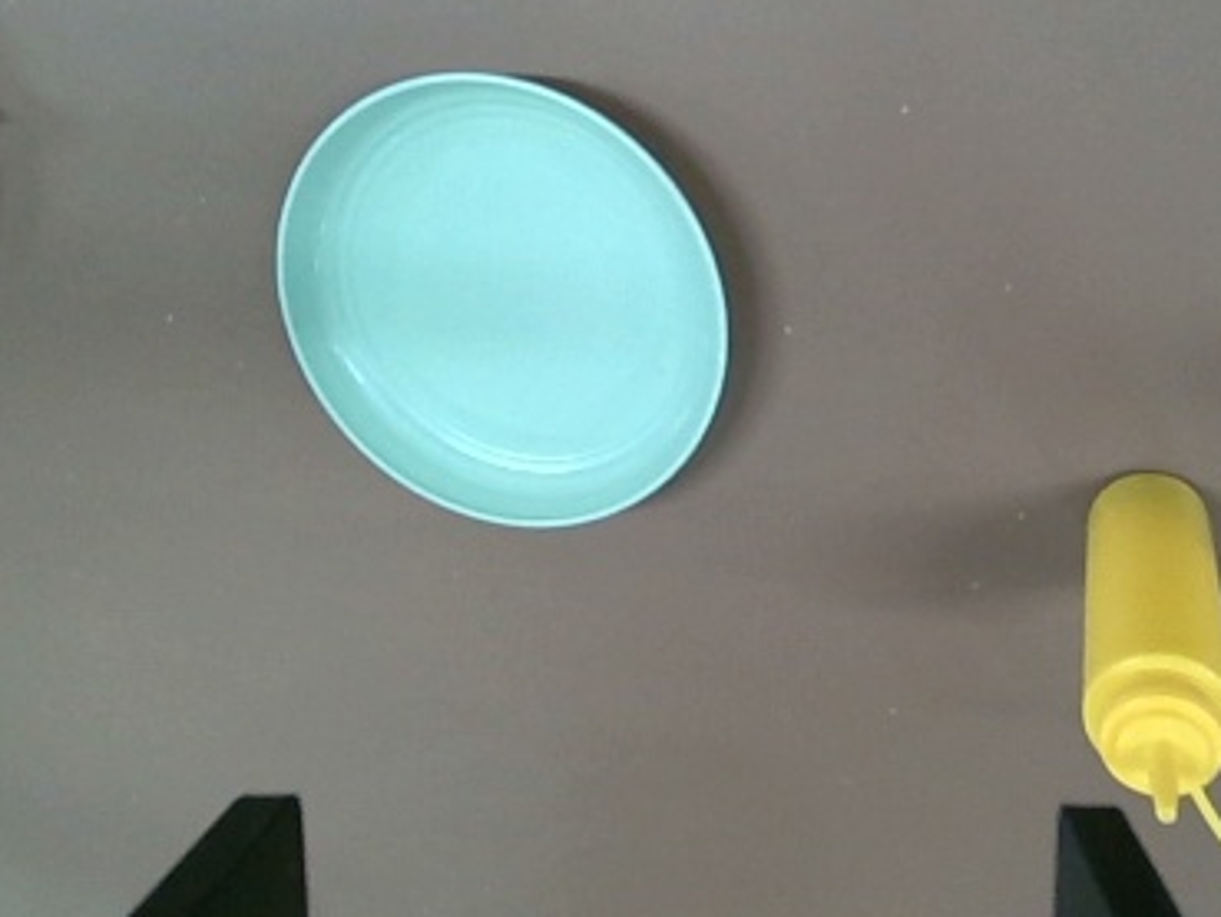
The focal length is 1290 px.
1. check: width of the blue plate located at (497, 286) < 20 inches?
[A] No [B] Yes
[B] Yes
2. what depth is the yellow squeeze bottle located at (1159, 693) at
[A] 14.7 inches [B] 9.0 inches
[A] 14.7 inches
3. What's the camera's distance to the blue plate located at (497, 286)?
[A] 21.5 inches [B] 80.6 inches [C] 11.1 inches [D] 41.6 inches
[A] 21.5 inches
